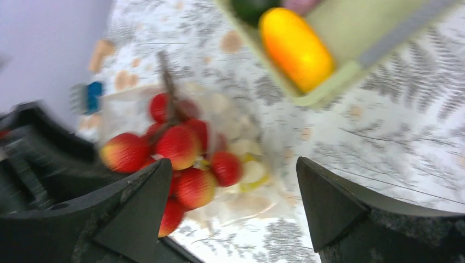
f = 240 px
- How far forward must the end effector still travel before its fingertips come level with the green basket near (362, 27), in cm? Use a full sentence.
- Projected onto the approach axis, the distance from the fingertips to the green basket near (362, 27) comes to 19.2 centimeters.
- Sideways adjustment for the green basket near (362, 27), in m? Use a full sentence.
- To line the gripper up with the green basket near (362, 27), it needs to move 0.151 meters to the right.
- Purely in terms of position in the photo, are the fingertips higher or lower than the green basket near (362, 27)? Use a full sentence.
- In the photo, the fingertips appear lower than the green basket near (362, 27).
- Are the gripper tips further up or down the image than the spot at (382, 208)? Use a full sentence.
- In the image, the gripper tips appear further up.
